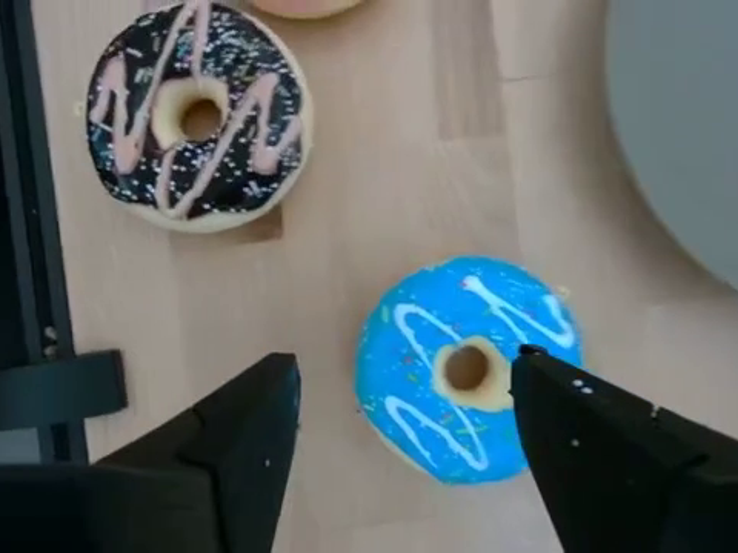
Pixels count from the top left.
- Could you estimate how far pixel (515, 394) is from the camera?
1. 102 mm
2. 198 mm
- 1. 102 mm
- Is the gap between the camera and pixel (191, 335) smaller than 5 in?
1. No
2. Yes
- 1. No
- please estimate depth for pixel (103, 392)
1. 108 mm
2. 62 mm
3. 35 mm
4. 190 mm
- 4. 190 mm
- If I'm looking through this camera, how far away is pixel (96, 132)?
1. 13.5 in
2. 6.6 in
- 2. 6.6 in
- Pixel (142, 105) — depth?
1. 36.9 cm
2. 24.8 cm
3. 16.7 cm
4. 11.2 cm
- 3. 16.7 cm
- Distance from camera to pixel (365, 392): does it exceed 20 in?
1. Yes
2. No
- 2. No
